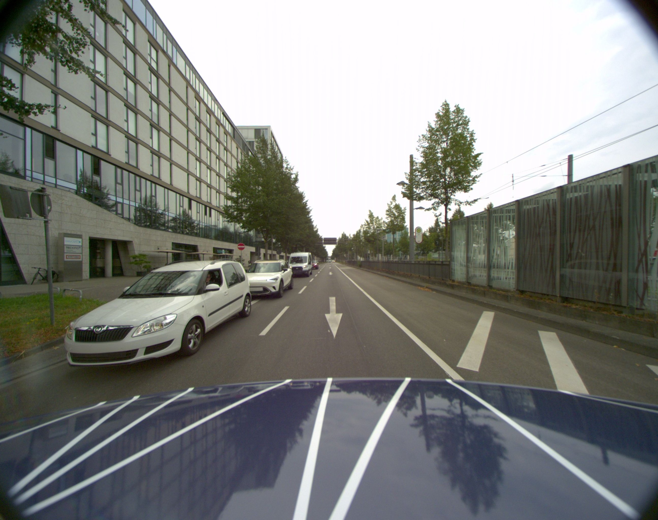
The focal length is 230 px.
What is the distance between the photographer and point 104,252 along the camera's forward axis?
22.4 meters

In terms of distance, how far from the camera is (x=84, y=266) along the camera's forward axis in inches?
699

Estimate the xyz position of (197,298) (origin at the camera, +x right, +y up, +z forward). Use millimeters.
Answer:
(-2481, -678, 4324)

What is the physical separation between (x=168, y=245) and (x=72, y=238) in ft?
34.9

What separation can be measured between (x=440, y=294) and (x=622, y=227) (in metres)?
5.75

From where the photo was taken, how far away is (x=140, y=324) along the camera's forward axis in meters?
3.36

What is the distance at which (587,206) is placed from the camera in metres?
4.91

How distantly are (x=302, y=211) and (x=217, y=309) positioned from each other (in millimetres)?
16831

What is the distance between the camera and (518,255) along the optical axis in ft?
21.2

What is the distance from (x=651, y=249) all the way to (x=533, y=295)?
2.42 m

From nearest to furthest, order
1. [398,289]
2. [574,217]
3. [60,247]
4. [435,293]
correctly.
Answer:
[574,217], [435,293], [398,289], [60,247]

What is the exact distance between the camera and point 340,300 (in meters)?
9.35

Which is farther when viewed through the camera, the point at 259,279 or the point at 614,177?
the point at 259,279

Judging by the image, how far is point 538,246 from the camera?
5995 mm

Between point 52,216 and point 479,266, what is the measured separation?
83.8 feet

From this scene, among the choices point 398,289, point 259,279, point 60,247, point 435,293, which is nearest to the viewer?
point 259,279

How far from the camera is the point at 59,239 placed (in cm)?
1578

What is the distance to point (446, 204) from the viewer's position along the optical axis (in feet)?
37.0

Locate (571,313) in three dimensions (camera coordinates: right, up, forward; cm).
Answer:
(518, -110, 498)

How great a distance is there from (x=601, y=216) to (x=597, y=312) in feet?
6.26

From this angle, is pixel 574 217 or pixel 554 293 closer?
pixel 574 217

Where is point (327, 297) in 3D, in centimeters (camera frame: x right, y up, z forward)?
(-14, -154, 1007)

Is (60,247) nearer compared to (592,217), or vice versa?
(592,217)
